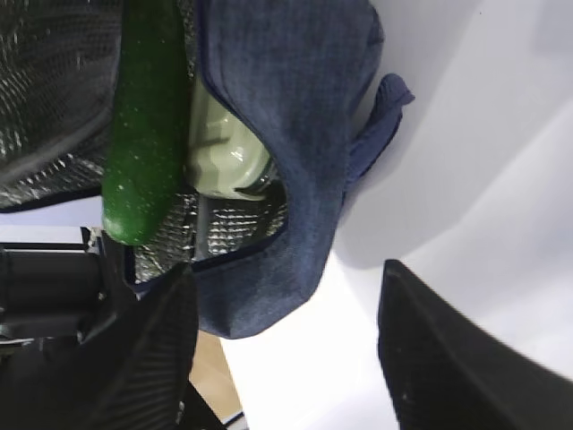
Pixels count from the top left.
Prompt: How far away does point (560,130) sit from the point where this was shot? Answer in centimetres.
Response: 18.3

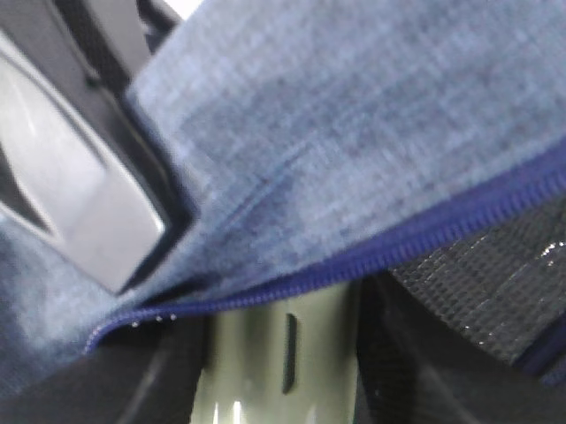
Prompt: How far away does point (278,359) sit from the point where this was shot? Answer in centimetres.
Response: 10.0

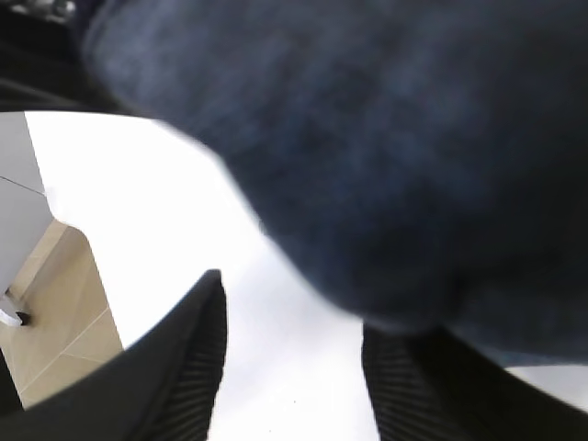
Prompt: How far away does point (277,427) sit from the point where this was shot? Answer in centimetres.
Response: 21.0

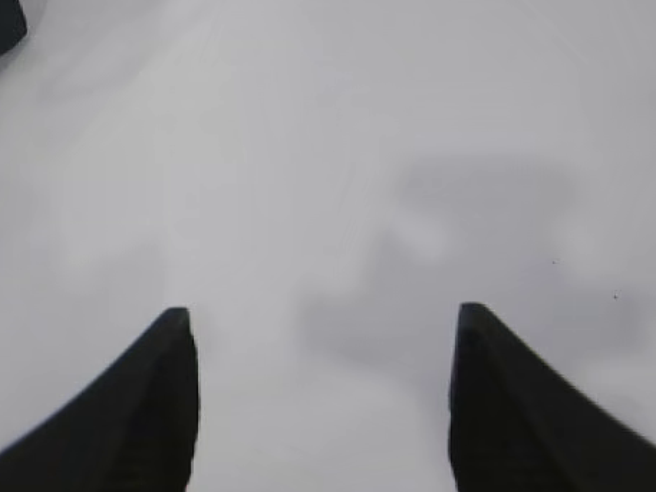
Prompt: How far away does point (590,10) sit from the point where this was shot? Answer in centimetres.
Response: 49.5

